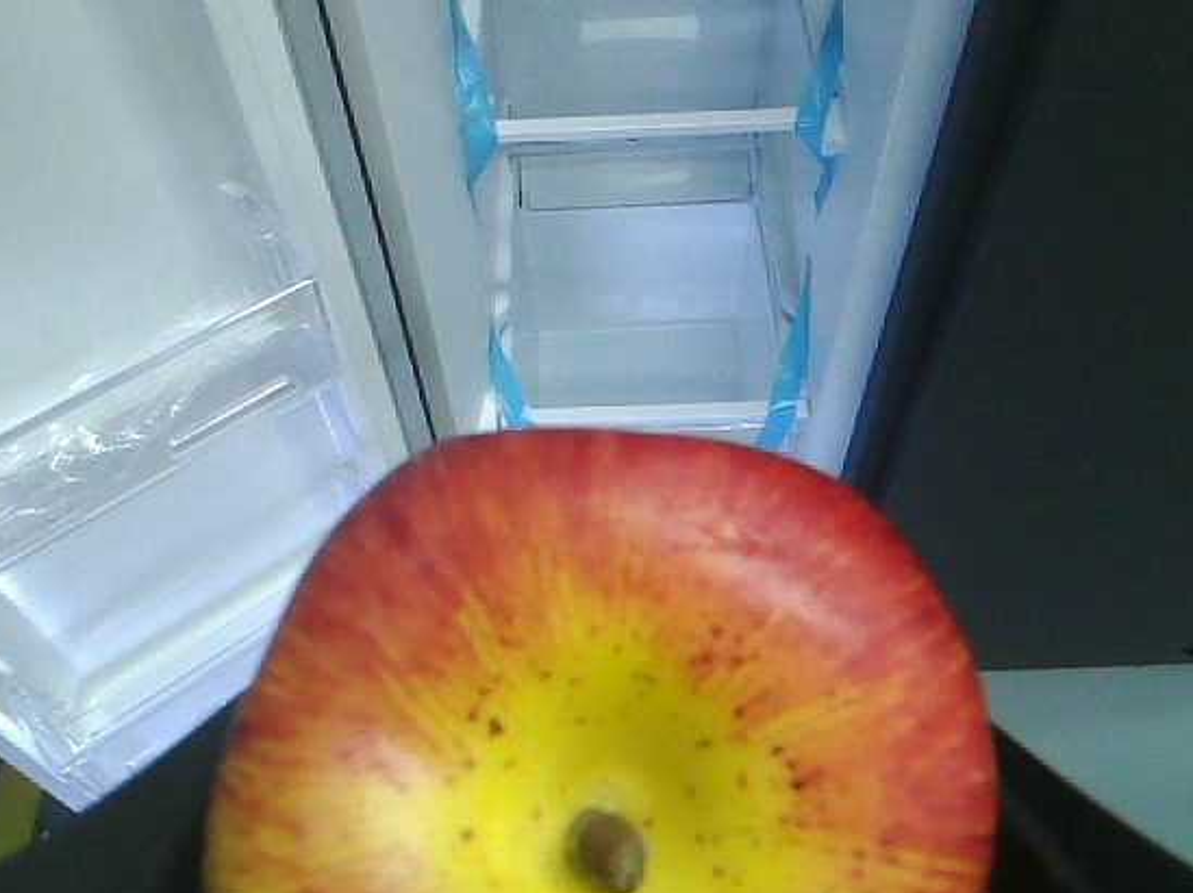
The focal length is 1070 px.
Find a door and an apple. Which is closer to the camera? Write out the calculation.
Door: at (90, 218), depth: about 55.1 cm
Apple: at (605, 696), depth: about 8.7 cm
Compare the depths: 8.7 < 55.1
Closer: apple
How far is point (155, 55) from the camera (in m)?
0.512
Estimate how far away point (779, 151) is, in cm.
112.1
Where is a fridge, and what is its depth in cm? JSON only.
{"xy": [652, 285], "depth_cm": 131.0}
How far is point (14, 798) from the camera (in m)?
1.207
